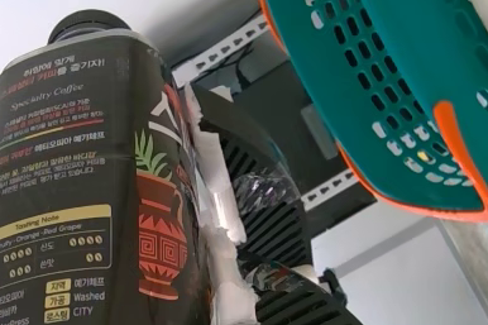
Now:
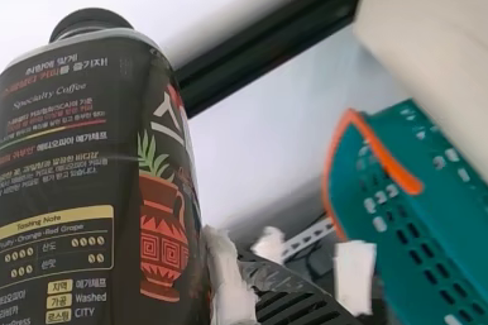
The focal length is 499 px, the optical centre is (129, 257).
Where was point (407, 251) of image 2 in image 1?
[343, 51]
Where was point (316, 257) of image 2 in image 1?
[247, 63]
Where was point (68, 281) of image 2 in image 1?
moved
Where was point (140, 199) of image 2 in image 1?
moved
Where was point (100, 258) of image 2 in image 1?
moved
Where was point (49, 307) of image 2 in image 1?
moved
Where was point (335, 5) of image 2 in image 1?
out of view
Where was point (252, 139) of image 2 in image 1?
out of view
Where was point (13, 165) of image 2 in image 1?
on the gripper
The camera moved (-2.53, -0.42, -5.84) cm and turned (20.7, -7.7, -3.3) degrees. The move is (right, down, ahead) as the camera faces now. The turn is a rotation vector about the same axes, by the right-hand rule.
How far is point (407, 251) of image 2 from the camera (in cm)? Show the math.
Match in image 1: (343, 51)
Lens distortion: small
Corrected for the turn = (343, 51) rotated by (-20.7, 7.7, 3.3) degrees = (415, 249)
Disparity in x = 415 - 407 = 8 px, too small to triangulate
Depth by eye ≈ 71.1 cm
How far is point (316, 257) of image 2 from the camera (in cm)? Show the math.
Match in image 1: (247, 63)
Lens distortion: small
Corrected for the turn = (247, 63) rotated by (-20.7, 7.7, 3.3) degrees = (316, 257)
Disparity in x = 316 - 316 = 0 px, too small to triangulate
Depth by eye ≈ 125.9 cm
